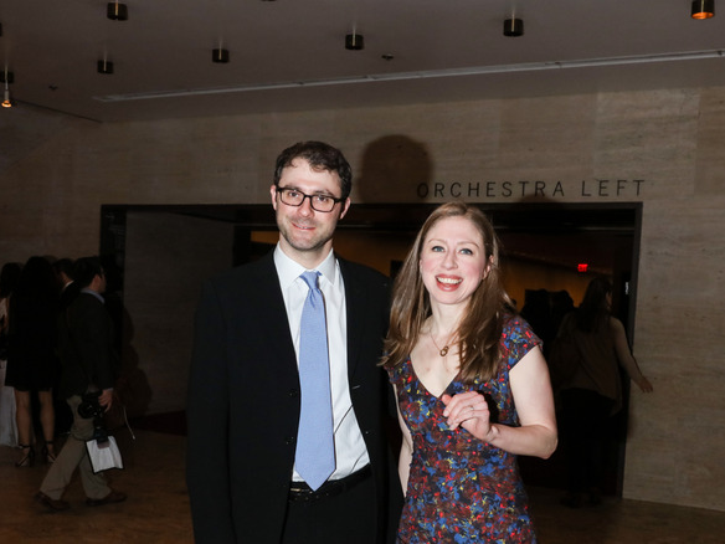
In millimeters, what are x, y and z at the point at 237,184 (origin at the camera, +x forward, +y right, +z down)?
(8373, -1250, -879)

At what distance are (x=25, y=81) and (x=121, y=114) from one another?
1.33m

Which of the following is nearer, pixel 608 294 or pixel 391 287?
pixel 391 287

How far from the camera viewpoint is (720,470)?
6.28m

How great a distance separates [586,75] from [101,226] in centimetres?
555

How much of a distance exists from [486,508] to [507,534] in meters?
0.09

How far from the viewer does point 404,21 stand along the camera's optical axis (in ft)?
17.1

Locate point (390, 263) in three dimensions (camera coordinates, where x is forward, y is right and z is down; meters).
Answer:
(9.82, 0.33, -0.10)

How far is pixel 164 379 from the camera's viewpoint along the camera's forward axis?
9908mm

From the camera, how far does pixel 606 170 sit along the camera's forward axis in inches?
263

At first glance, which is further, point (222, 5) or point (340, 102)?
point (340, 102)

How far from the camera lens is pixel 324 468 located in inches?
92.0

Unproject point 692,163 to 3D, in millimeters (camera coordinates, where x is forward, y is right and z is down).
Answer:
(6380, 2574, -848)

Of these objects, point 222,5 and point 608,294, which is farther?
point 608,294

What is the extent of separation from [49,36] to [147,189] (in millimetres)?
3053

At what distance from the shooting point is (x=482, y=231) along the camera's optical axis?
2.28 metres

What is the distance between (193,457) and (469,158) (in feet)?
17.6

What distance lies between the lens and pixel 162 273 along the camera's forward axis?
9.82 metres

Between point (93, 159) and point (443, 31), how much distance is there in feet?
17.3

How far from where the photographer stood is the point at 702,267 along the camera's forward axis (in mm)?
6354

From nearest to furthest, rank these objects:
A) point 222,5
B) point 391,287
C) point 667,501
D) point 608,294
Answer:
point 391,287 < point 222,5 < point 667,501 < point 608,294

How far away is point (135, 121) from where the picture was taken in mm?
8996

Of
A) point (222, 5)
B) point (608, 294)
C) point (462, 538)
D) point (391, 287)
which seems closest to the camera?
point (462, 538)
